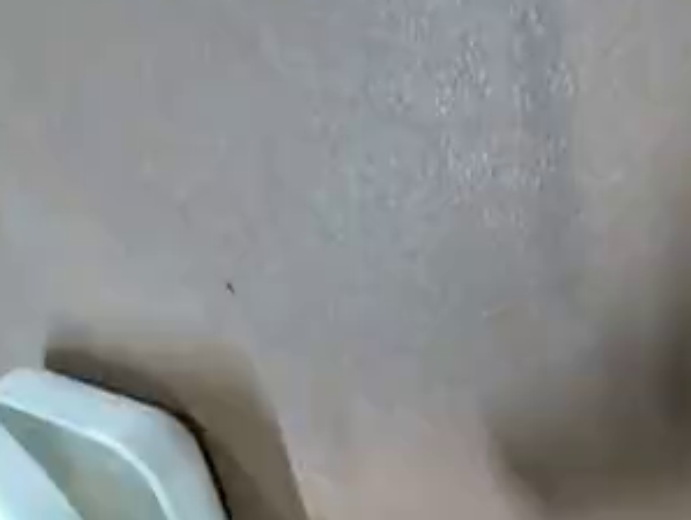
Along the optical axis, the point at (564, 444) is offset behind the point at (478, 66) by 2.5cm.
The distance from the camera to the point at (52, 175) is 19.9cm.
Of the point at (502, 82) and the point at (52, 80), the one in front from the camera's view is the point at (502, 82).
